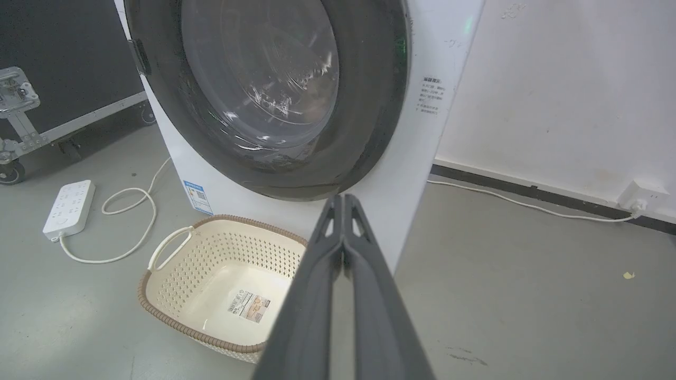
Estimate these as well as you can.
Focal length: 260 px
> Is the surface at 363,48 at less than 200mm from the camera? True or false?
False
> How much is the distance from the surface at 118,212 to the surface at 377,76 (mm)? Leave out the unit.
917
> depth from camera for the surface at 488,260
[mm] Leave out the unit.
714
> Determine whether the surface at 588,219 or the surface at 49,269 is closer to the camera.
surface at 49,269
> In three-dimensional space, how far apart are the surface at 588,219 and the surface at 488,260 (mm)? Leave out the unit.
465
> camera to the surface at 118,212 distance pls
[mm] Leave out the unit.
804
